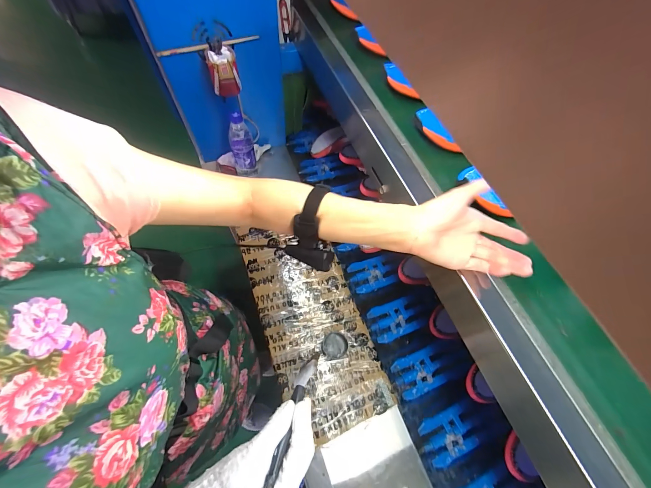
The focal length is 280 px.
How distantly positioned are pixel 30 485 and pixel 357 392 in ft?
1.822

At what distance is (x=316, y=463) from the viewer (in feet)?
1.842

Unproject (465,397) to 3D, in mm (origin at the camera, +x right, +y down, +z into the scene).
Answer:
(342, 375, 674)

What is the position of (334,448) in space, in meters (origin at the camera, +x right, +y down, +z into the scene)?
(0.035, 0.798, 1.082)

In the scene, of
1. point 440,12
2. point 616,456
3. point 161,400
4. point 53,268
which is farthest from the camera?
point 440,12

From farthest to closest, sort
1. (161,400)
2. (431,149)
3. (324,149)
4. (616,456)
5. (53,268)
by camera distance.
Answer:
1. (324,149)
2. (431,149)
3. (616,456)
4. (161,400)
5. (53,268)

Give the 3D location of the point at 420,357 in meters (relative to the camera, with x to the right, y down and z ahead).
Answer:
(0.241, 0.290, 0.705)

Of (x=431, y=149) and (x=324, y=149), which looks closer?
(x=431, y=149)

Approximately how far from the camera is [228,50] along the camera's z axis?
2.063 ft

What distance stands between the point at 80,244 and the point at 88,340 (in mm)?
69

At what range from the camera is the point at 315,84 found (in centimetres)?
87.1

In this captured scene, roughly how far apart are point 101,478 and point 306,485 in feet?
1.533

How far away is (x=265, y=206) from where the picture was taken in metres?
0.365

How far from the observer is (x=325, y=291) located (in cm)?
73.5

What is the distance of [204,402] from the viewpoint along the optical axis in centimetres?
38.6

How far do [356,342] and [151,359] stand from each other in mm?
510

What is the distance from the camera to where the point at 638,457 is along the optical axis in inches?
11.59

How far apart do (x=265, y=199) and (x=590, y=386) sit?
0.455 m

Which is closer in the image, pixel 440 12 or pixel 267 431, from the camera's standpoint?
pixel 267 431

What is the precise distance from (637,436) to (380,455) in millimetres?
943

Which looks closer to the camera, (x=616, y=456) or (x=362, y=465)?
(x=616, y=456)

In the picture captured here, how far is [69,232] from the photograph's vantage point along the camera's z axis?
18.3 centimetres

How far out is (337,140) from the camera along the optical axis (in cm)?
95.6
